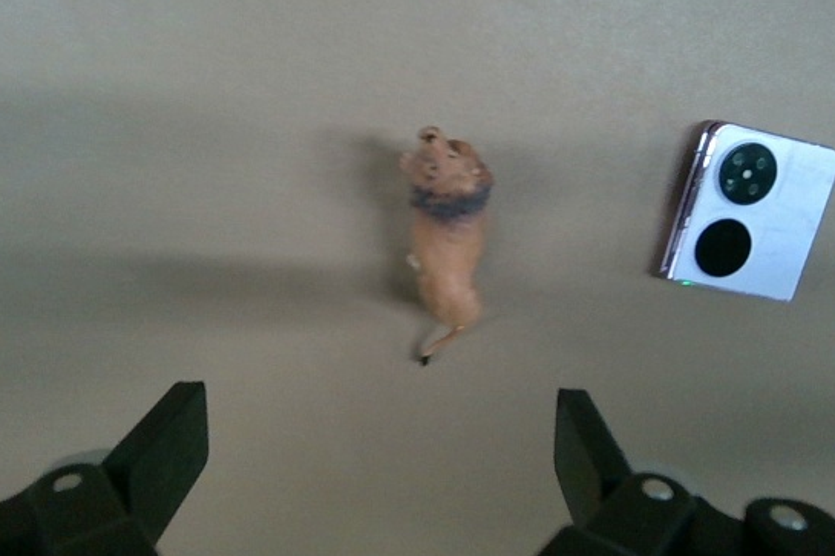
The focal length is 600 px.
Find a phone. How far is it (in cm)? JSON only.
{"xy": [757, 189], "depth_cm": 30.1}
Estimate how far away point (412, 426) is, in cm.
32.4
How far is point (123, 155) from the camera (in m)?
0.277
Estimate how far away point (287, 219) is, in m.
0.293
